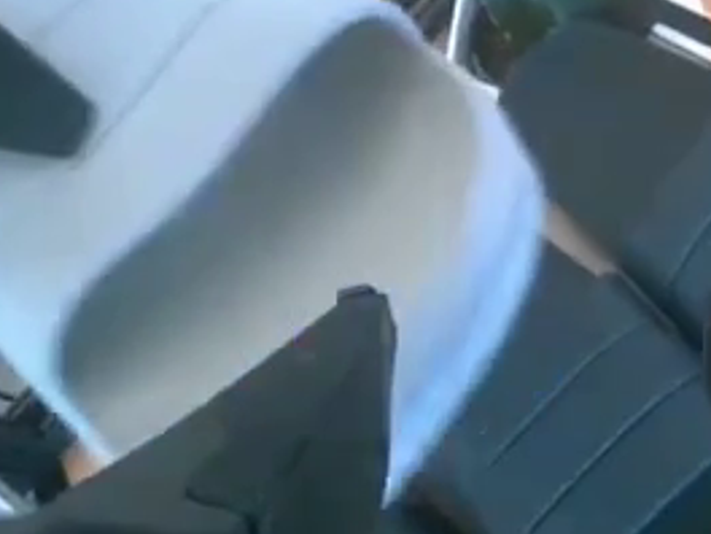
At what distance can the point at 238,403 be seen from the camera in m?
0.078

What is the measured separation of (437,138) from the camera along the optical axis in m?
0.160

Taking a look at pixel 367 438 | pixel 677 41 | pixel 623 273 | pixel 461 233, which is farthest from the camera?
pixel 677 41

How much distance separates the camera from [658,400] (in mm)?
246

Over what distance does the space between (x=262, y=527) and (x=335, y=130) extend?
4.26 inches

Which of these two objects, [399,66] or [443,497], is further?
[443,497]

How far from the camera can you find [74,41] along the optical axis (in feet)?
0.552

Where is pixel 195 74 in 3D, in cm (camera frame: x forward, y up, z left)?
(16.0, 3.4, 2.8)

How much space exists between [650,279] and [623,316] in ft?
0.057

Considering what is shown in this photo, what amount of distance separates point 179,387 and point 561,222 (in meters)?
0.193

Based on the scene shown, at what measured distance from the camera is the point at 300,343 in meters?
0.091

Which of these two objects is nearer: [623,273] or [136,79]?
[136,79]

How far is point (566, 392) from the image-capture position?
26.1 centimetres

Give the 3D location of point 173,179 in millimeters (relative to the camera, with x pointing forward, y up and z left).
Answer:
(152, 15, 30)

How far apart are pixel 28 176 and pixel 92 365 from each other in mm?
36

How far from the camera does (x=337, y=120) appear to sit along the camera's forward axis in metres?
0.162

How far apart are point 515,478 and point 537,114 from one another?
0.490 feet

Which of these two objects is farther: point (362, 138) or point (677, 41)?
point (677, 41)

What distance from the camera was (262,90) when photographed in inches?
6.06

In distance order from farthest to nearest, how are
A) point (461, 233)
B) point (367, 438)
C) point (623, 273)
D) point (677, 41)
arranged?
point (677, 41) > point (623, 273) > point (461, 233) > point (367, 438)

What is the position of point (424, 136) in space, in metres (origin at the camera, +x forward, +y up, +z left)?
(0.161, 0.024, -0.013)

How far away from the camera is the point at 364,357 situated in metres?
0.089

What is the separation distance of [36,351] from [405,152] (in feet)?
0.233
